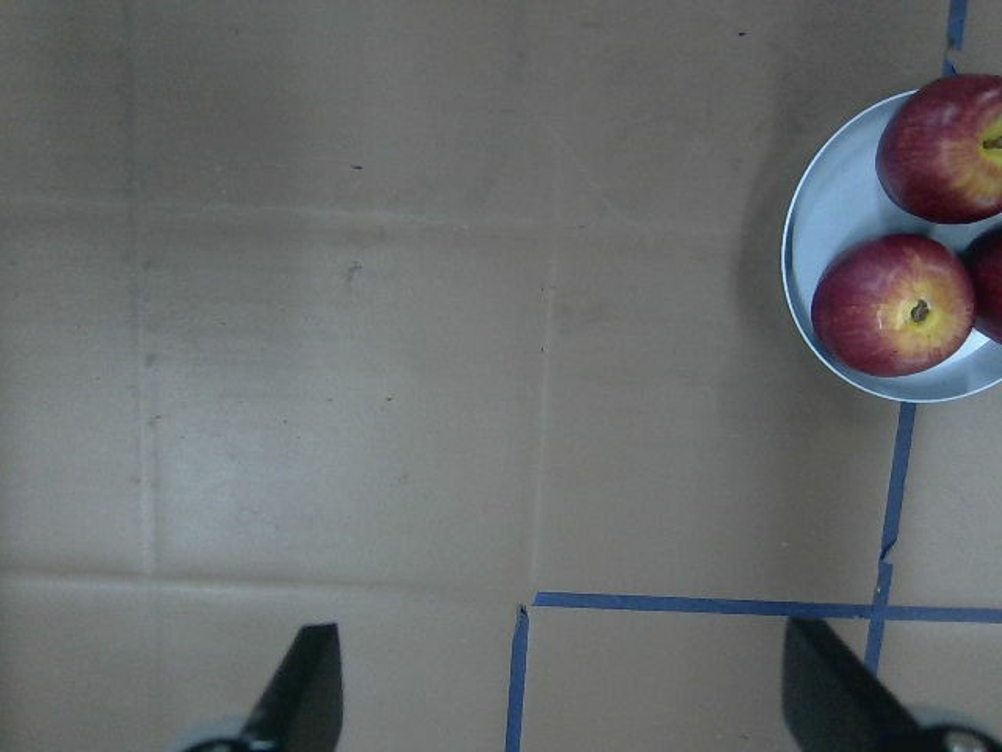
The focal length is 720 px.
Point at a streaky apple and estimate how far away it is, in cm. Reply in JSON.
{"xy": [893, 306], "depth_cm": 38.3}
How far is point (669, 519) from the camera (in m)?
0.47
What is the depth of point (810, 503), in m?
0.47
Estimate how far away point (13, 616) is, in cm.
47.3
